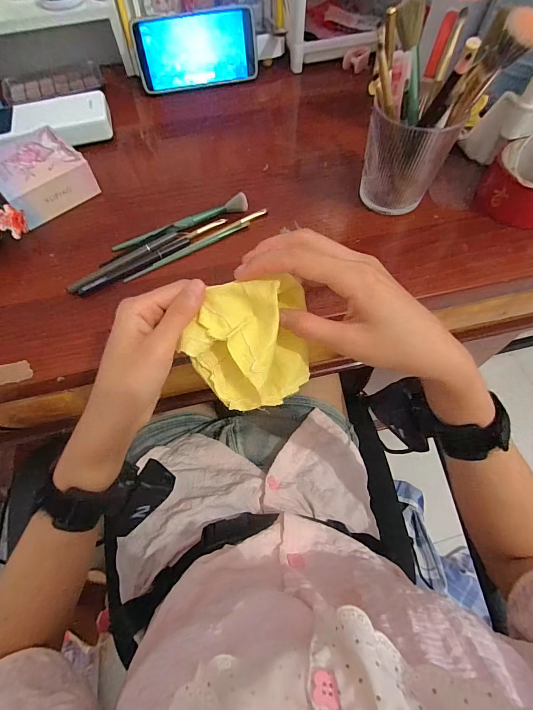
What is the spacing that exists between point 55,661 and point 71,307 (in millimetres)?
302

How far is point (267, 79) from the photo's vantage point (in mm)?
573

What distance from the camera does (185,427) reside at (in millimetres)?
537

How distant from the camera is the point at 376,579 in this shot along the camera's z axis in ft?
0.91

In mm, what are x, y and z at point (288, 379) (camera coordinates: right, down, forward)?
(16, 20, 273)

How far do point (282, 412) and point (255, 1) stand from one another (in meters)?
0.63

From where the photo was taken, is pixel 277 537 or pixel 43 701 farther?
pixel 277 537

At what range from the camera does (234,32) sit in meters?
0.51

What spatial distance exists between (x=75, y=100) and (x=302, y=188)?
1.034ft

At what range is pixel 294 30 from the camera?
0.52 metres

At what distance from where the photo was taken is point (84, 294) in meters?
0.35

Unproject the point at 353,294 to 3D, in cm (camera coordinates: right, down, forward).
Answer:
(5.3, -3.6, 22.4)

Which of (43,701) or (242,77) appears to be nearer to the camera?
(43,701)

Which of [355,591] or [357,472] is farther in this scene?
[357,472]

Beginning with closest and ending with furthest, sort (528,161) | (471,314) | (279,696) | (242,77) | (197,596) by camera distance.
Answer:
(279,696)
(197,596)
(528,161)
(471,314)
(242,77)

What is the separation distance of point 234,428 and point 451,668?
341 mm

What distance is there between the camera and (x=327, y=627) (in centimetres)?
19.7

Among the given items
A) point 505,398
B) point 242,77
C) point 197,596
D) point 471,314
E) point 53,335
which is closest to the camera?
point 197,596

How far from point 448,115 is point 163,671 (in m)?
0.47

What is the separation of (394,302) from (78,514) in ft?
0.88

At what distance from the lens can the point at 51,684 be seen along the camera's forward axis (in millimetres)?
233

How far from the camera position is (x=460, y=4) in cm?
46.1

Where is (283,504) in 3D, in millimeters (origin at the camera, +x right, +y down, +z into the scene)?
(19, 174, 401)
